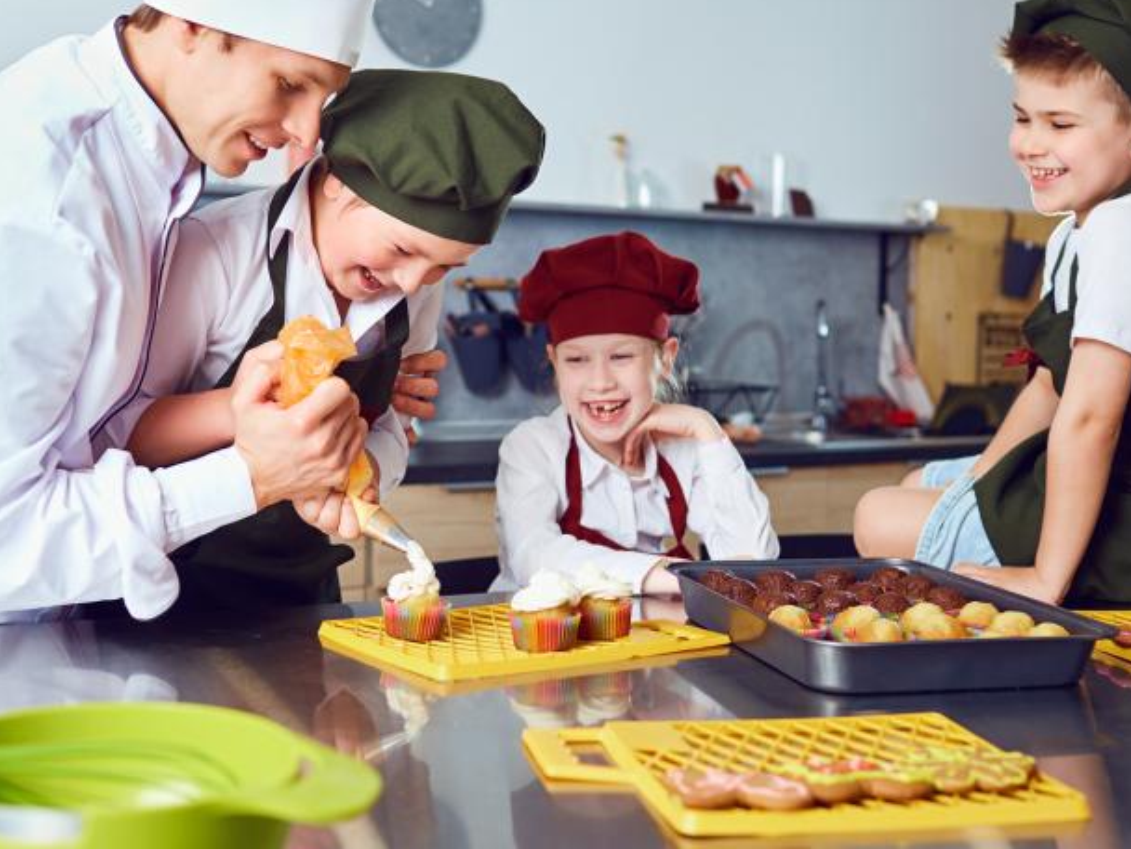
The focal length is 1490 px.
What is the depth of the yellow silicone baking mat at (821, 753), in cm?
96.4
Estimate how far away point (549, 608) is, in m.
1.361
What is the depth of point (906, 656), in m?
1.202
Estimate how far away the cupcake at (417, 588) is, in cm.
139.6
